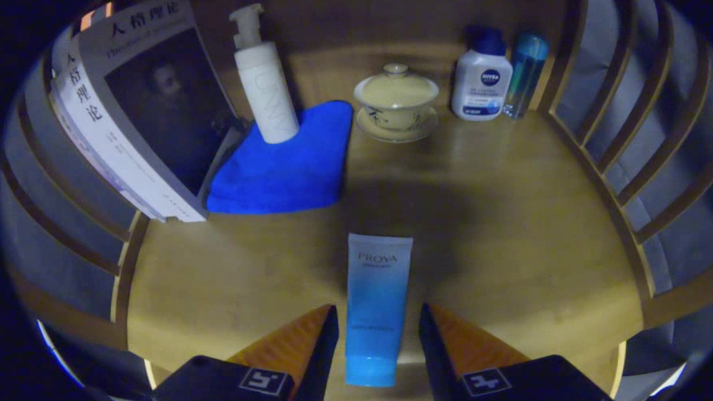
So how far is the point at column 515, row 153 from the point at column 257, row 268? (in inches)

11.1 in

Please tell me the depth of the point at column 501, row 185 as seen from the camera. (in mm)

214 mm

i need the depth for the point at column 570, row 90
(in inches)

8.1 in

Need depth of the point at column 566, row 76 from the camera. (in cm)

19.8 cm

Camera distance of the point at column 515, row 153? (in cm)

23.9 cm

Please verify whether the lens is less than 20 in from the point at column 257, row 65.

yep

